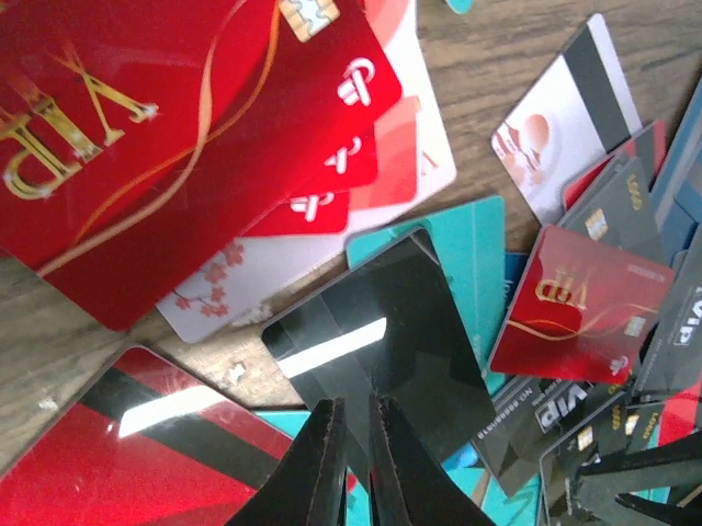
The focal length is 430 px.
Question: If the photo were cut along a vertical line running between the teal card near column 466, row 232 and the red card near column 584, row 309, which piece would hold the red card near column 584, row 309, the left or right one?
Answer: Right.

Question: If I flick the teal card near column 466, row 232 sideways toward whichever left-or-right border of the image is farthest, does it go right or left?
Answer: Left.

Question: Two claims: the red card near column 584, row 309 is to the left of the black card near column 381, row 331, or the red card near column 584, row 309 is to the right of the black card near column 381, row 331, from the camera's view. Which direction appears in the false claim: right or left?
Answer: Left.

